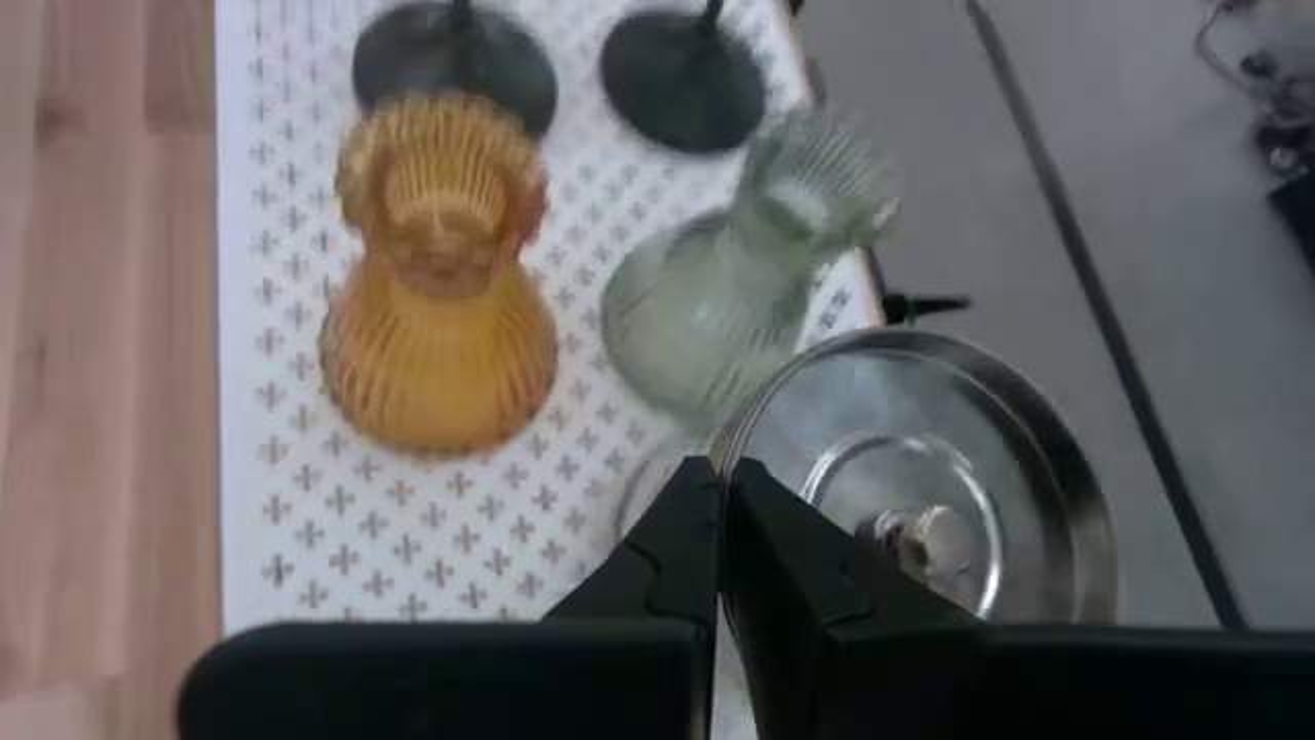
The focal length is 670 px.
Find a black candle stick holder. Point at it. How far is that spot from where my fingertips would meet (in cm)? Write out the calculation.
Where the fingertips would meet: pixel (726, 491), depth ≈ 10.9 cm
Black candle stick holder: pixel (436, 48), depth ≈ 22.8 cm
Ahead = object depth − fingertip depth = 22.8 − 10.9 = 11.9 cm
Right of the fingertips ≈ -8.8 cm
Down from the fingertips ≈ -13.1 cm
Distance = √(ahead² + right² + down²) = √(11.9² + (-8.8)² + (-13.1)²) = 19.8 cm
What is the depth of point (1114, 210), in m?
1.88
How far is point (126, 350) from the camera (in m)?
0.30
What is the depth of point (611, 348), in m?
0.22
